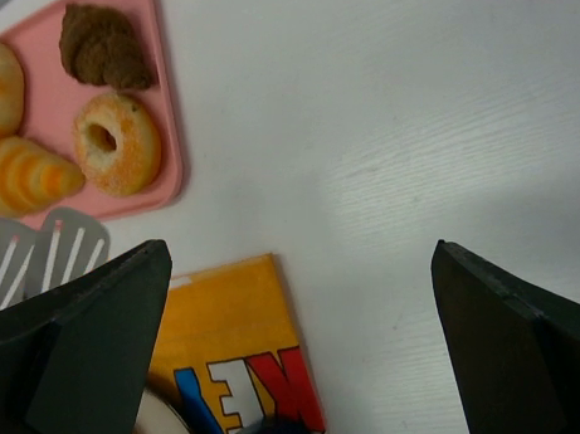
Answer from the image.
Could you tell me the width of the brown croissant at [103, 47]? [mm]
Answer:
70 mm.
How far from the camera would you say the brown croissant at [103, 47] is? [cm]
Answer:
41.1 cm.
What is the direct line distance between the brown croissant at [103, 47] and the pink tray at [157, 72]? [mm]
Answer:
48 mm.
